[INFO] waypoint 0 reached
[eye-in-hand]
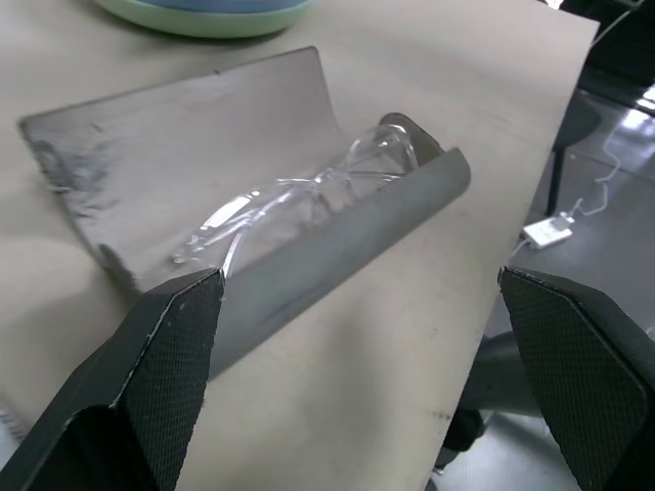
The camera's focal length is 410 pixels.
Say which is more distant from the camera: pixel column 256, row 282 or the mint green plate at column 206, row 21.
The mint green plate at column 206, row 21.
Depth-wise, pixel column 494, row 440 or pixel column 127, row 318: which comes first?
Pixel column 127, row 318.
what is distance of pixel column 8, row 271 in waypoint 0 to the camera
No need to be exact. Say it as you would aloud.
One hundred forty-six millimetres.
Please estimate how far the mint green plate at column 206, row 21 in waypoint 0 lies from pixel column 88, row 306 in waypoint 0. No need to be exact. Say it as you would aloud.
Two hundred eleven millimetres.
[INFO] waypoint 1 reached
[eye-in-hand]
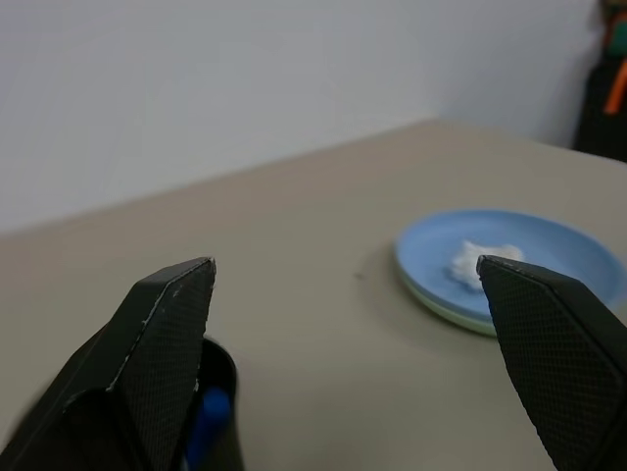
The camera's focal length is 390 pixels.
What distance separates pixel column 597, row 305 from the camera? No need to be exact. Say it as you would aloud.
Sixty-eight millimetres.
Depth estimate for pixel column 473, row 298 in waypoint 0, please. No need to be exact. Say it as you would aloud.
One hundred seventy-six millimetres.
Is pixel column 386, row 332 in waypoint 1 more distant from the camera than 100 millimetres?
Yes.
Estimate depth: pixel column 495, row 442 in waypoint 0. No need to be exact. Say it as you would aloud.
Eight hundred ninety-three millimetres.
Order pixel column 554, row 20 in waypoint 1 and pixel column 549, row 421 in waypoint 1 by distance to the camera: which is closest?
Pixel column 549, row 421 in waypoint 1.
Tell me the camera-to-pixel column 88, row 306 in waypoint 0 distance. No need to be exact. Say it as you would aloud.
One hundred forty-two millimetres.
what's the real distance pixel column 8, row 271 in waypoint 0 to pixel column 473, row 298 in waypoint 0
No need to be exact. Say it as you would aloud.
One hundred eighty-four millimetres.
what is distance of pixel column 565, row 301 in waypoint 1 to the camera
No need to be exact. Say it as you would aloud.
Seventy millimetres.
